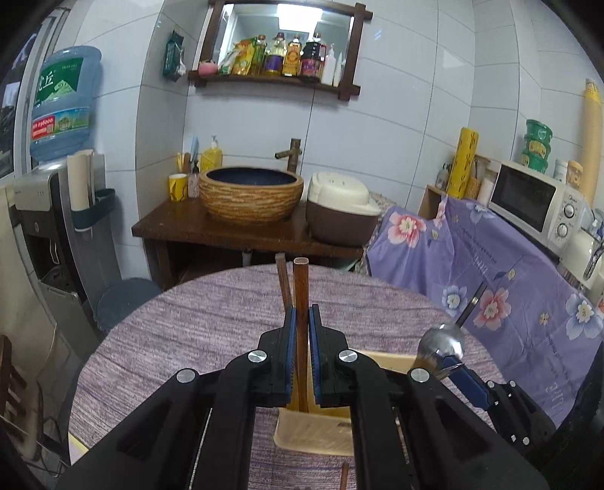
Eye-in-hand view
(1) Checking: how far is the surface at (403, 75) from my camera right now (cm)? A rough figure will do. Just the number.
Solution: 81
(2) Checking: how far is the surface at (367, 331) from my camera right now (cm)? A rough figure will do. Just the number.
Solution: 42
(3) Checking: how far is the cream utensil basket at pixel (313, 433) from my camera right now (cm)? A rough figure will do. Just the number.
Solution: 16
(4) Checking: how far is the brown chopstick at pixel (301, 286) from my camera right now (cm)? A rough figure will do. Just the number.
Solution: 12
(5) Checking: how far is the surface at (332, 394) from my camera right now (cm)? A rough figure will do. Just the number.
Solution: 7
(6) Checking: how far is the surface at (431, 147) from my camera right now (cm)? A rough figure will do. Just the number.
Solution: 101
